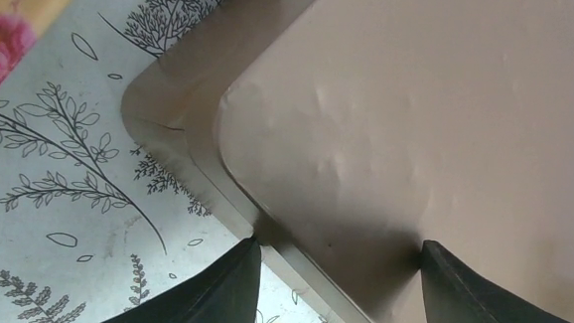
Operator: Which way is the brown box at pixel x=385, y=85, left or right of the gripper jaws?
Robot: right
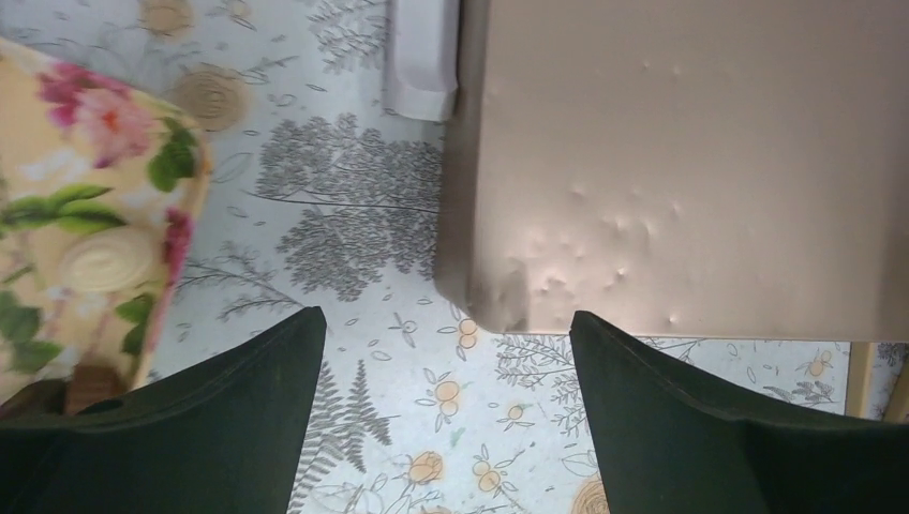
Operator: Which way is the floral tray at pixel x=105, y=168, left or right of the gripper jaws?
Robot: left
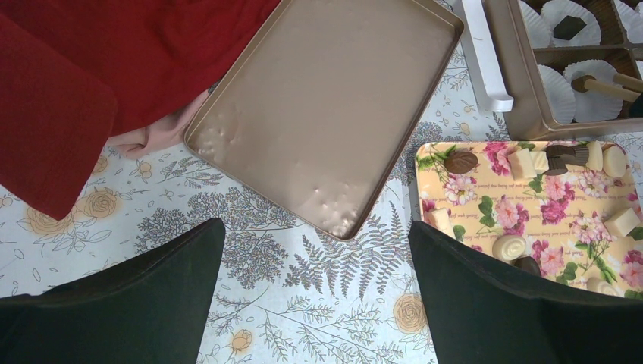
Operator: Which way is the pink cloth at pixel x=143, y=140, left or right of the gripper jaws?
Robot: left
